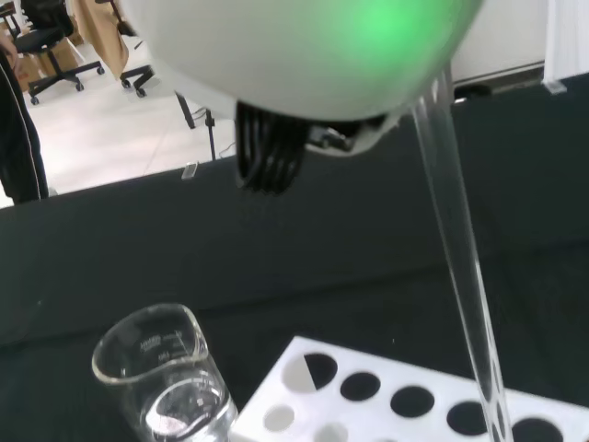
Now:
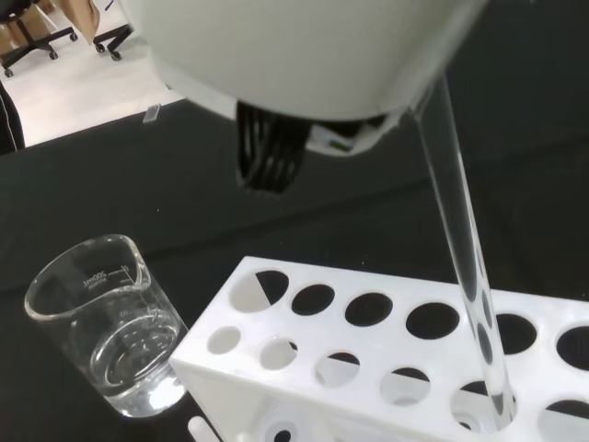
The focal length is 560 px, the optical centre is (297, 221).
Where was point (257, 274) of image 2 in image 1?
[305, 356]
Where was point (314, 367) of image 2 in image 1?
out of view
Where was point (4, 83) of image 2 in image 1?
[29, 109]
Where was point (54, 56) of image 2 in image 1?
[80, 88]
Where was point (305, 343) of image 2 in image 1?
[355, 430]
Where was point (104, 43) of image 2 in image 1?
[130, 80]
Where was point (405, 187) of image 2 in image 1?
[433, 268]
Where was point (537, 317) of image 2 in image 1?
[563, 424]
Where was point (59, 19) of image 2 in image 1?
[87, 53]
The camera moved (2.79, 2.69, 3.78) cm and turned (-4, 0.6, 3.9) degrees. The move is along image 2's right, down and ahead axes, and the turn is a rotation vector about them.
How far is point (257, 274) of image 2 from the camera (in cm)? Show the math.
Match in image 1: (305, 356)
Lens distortion: small
With the camera's turn undone = (305, 356) rotated by (4, -0.6, -3.9) degrees = (307, 315)
Shift in x = 307 − 257 = 50 px
Pixels from centre = 307 − 297 = 10 px
Depth = (focal length × move right − pixels from centre × move ahead) ÷ shift = (560 × 2.79 − 10 × 3.78) ÷ 50 = (1562.4 − 37.8) ÷ 50 = 1524.6 ÷ 50 = 30.5 cm
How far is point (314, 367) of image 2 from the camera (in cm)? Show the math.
Match in image 1: out of view, so can't triangulate
Estimated depth ≈ 23.3 cm
